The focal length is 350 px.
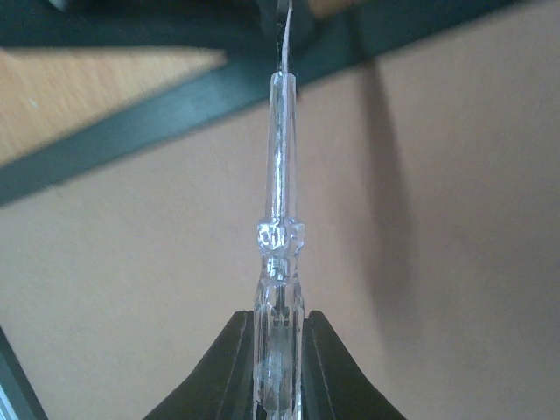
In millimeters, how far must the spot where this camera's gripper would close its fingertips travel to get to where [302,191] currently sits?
52

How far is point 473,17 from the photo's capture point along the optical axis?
9.9 centimetres

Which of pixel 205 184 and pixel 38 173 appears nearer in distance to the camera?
pixel 205 184

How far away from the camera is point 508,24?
0.319ft

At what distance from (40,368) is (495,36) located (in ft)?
0.893

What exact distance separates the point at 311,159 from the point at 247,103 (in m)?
0.031

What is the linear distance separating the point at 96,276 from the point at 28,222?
0.047m

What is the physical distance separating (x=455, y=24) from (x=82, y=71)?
160mm

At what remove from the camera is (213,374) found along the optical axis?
0.193ft

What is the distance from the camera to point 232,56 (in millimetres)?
122

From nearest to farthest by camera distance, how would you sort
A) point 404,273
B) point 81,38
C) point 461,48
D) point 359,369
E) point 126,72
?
1. point 359,369
2. point 81,38
3. point 461,48
4. point 404,273
5. point 126,72

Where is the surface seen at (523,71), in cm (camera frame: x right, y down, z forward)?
(7.2, -4.0, 9.9)

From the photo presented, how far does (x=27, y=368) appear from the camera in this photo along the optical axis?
0.207 metres

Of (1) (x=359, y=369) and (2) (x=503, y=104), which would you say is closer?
(1) (x=359, y=369)

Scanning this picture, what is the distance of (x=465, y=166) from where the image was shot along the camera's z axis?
110 millimetres

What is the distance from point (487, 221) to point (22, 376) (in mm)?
263

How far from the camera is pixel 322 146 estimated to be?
4.76 inches

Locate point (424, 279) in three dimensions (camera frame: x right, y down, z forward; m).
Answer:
(0.053, 0.026, 0.123)

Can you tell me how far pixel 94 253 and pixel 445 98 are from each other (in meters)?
0.163

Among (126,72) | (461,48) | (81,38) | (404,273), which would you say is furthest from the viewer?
(126,72)

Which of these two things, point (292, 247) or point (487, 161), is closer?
point (292, 247)

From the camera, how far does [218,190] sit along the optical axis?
0.137 metres

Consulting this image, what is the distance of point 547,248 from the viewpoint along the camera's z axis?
0.110 m

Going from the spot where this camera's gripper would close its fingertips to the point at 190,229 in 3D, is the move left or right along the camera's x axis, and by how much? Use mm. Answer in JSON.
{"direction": "left", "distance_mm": 38}

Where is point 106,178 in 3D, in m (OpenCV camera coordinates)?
(-0.076, -0.013, 0.152)

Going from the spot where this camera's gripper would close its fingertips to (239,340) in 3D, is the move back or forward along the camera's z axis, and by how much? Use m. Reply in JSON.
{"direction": "back", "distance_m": 0.024}

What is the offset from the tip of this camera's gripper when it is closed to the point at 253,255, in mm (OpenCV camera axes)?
(-10, -14, 45)
